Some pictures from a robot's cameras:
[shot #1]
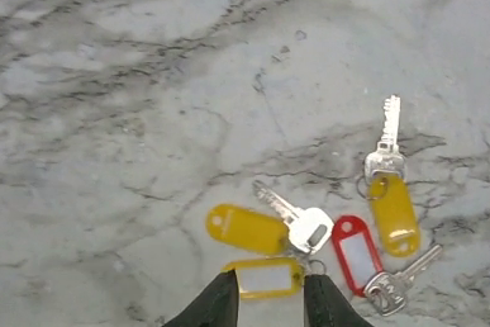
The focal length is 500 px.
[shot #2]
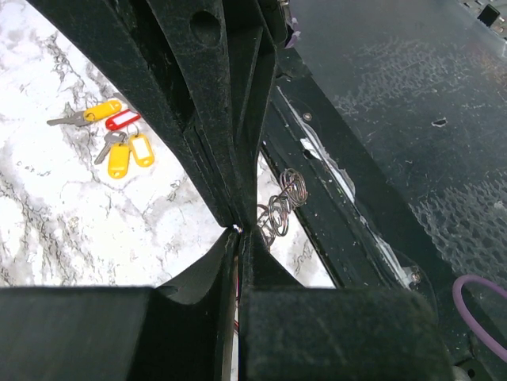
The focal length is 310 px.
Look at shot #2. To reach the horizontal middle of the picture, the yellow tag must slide right.
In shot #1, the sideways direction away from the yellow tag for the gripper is left.
